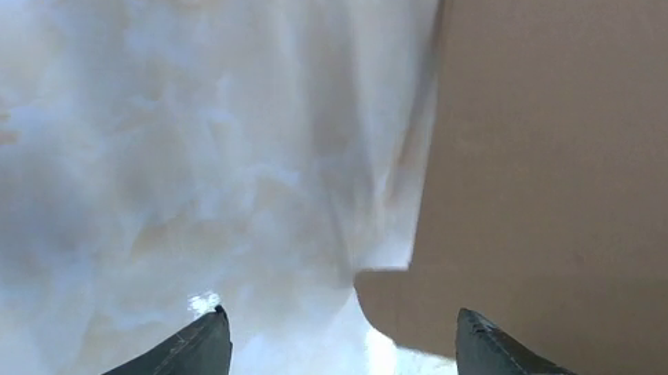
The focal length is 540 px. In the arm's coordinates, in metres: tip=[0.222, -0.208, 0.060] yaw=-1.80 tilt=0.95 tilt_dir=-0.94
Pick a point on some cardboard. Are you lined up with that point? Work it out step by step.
Cardboard: at (595, 214)
Where the gripper would land if lowered vertically: (246, 290)
Gap right in the picture ≈ 0.055 m
Gap up in the picture ≈ 0.029 m
Picture right, in the arm's axes = (cos(yaw), sin(yaw)) = (cos(-1.80), sin(-1.80)) = (-0.227, -0.974)
Picture up, in the arm's axes = (-sin(yaw), cos(yaw)) = (0.974, -0.227)
Move = gap right × picture right + gap up × picture up = 0.055 × (-0.227, -0.974) + 0.029 × (0.974, -0.227) = (0.016, -0.060) m
Target = tip + move = (0.222, -0.208) + (0.016, -0.060) = (0.238, -0.268) m
Length of the move = √(0.016² + (-0.060)²) = 0.062 m
Lined up (within 0.02 m)? 0.062 ≥ 0.02, so no
